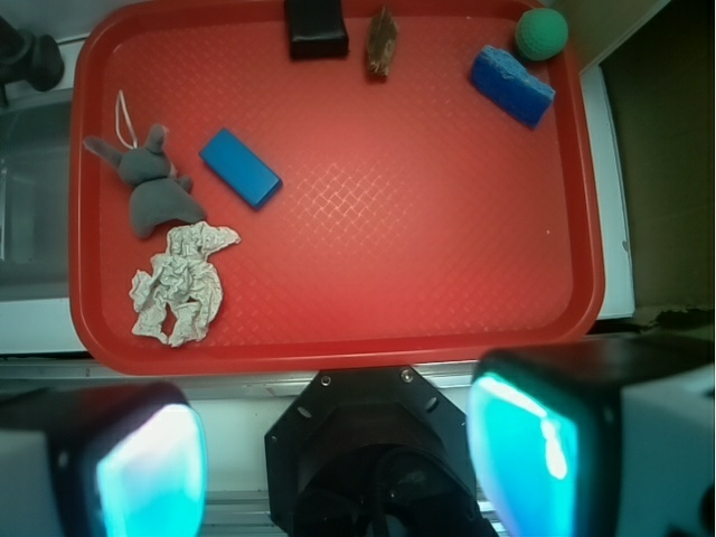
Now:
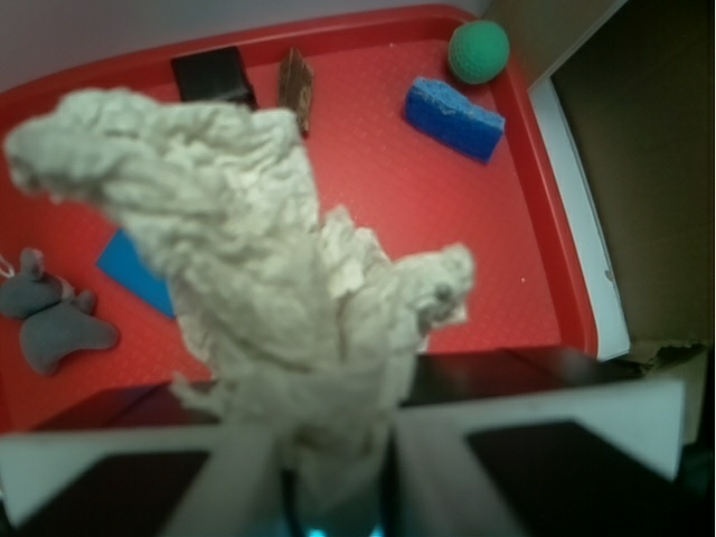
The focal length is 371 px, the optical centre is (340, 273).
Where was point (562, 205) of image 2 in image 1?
[592, 172]
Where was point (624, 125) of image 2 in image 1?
[657, 114]
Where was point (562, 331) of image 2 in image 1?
[574, 282]
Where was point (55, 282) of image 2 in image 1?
[167, 159]
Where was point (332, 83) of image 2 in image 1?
[413, 41]
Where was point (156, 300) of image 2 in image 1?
[243, 190]
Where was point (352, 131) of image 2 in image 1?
[424, 83]
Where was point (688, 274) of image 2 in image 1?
[692, 245]
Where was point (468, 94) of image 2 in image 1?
[527, 67]
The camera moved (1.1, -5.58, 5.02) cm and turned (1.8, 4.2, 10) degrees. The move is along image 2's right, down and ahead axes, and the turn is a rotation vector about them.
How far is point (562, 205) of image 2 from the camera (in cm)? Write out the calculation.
In image 1: (592, 172)
Lens distortion: too large to triangulate
Depth by eye ~ 24.5 cm
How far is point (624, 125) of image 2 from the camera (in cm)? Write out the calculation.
In image 1: (657, 114)
Lens distortion: too large to triangulate
Depth by eye ~ 23.3 cm
